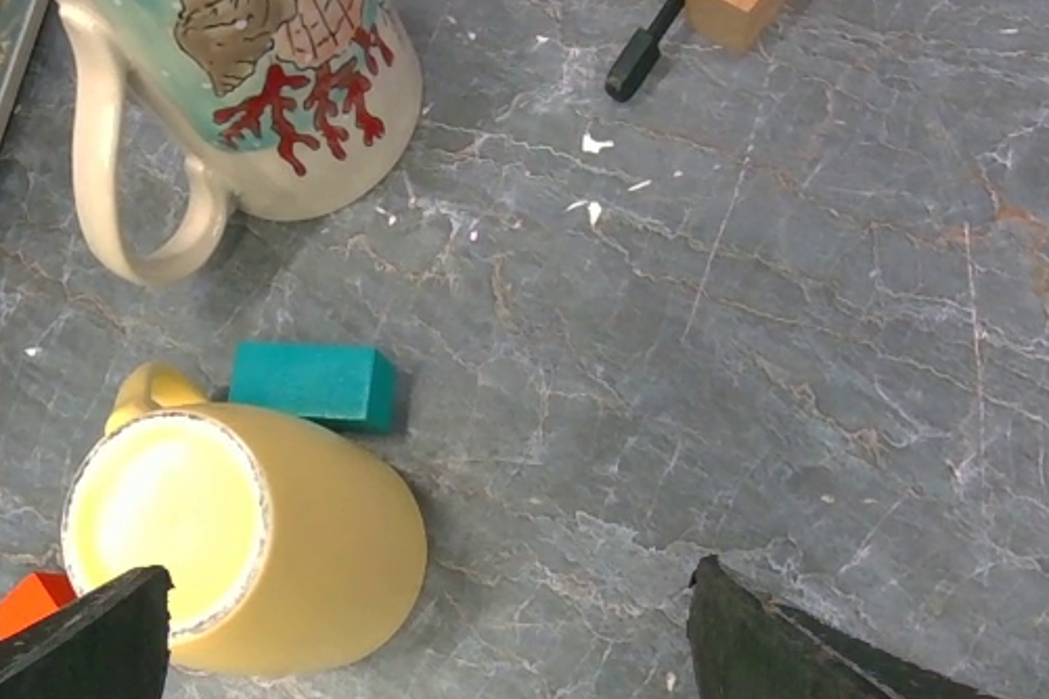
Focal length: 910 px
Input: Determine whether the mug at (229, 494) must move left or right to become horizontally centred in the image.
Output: right
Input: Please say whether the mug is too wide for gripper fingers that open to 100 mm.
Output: no
